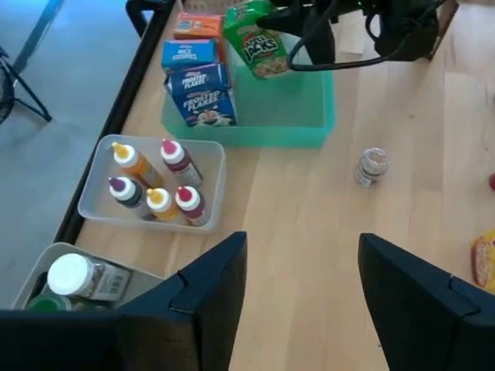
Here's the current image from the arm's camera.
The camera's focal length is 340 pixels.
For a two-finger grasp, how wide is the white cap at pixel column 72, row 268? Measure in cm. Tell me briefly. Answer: I'd say 4.6 centimeters.
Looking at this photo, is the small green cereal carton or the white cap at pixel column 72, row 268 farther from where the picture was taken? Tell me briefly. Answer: The small green cereal carton sits farther back.
